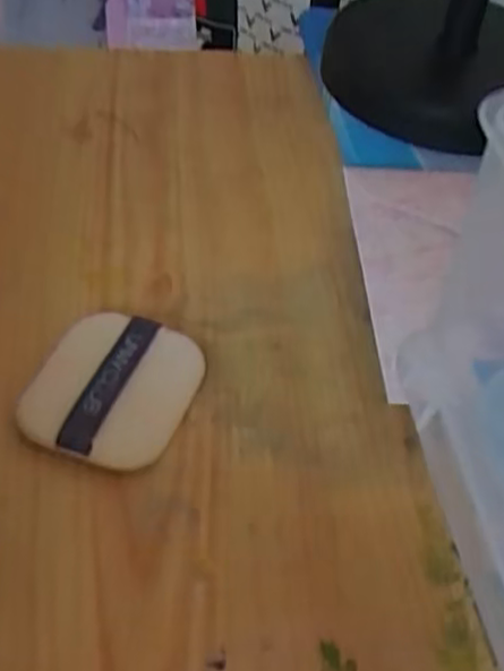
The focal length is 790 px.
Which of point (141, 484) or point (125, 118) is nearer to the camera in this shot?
point (141, 484)

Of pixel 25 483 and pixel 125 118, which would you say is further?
pixel 125 118

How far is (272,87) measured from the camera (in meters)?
0.360

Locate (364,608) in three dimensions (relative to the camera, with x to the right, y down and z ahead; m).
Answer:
(0.027, 0.066, 0.193)

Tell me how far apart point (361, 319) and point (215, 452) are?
2.78 inches

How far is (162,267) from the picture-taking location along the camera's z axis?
26.8cm

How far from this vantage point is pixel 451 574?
201mm

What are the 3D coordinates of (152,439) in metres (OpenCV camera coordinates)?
(-0.027, 0.028, 0.219)

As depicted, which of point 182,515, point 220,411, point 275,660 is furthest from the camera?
point 220,411

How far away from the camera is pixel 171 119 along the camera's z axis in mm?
329

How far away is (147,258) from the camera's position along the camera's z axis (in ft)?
0.893

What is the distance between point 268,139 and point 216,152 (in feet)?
0.092

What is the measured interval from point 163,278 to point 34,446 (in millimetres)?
76

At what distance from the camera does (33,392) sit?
224 millimetres

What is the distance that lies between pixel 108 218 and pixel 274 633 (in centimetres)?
16.2

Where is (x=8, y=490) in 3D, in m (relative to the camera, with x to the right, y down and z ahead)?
(-0.063, 0.040, 0.208)

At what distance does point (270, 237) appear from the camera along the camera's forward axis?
292 mm

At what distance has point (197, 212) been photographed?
0.292 m

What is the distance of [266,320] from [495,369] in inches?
4.90

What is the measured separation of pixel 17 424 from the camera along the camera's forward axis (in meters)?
0.218

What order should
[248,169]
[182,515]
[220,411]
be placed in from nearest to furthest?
[182,515] → [220,411] → [248,169]

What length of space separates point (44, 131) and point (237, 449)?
0.176 m

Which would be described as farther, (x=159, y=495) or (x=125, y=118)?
(x=125, y=118)
